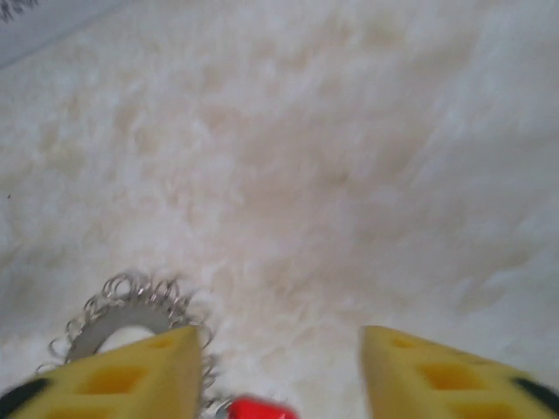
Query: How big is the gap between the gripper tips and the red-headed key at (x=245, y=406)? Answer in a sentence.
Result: Right now, the red-headed key at (x=245, y=406) is 155 mm from the gripper tips.
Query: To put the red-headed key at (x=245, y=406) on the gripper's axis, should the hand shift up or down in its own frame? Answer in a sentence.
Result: To aim directly at the red-headed key at (x=245, y=406), the end effector must shift, in its own frame, down.
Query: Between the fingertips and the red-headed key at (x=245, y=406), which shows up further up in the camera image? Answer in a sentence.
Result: In the camera image, the fingertips appear further up.
